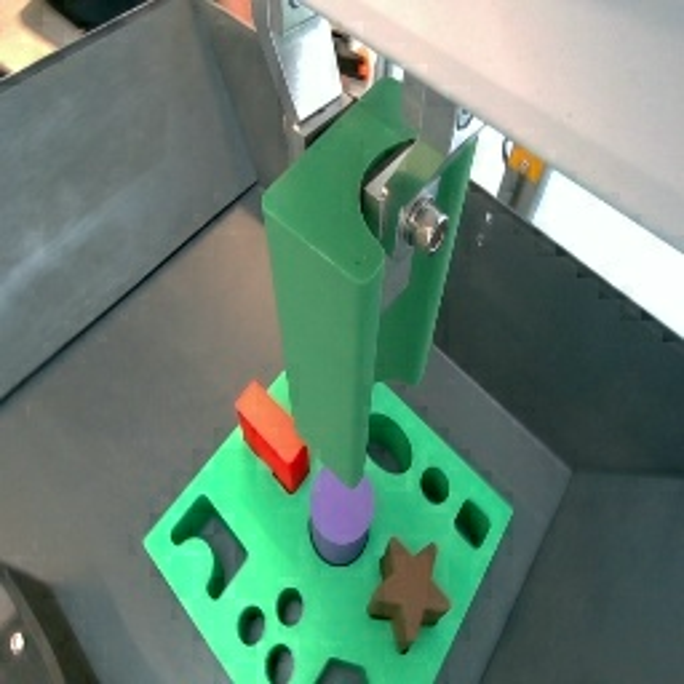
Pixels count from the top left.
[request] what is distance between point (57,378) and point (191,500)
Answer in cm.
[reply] 22.8
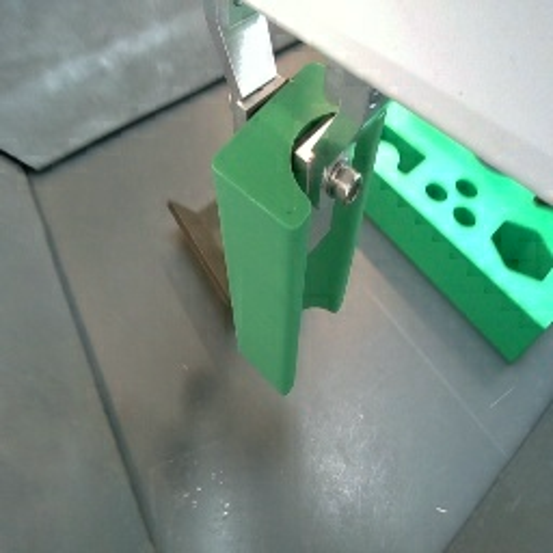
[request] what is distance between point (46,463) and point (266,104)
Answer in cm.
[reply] 23.2
